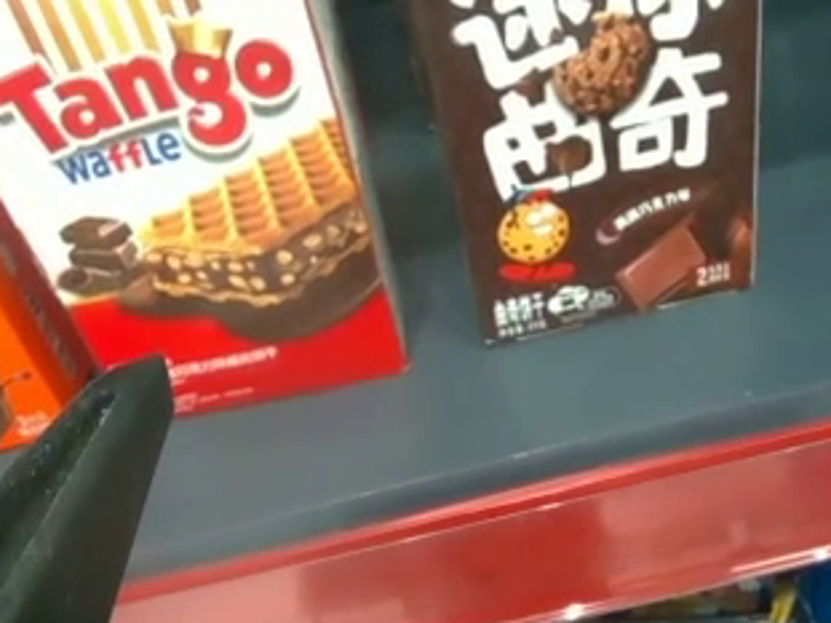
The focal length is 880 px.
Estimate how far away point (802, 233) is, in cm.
29.4
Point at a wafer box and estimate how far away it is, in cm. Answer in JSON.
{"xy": [134, 70], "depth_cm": 21.0}
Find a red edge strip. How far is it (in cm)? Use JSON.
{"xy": [581, 544], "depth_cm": 23.9}
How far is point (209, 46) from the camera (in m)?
0.209
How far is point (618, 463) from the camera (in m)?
0.235
